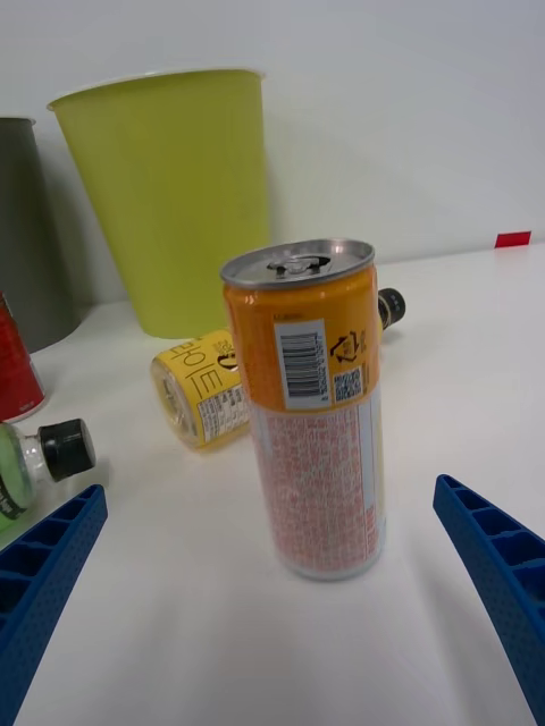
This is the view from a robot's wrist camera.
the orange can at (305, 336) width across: 4.7 centimeters.
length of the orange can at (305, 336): 13.7 centimeters.
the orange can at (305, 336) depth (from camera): 13.4 centimeters.
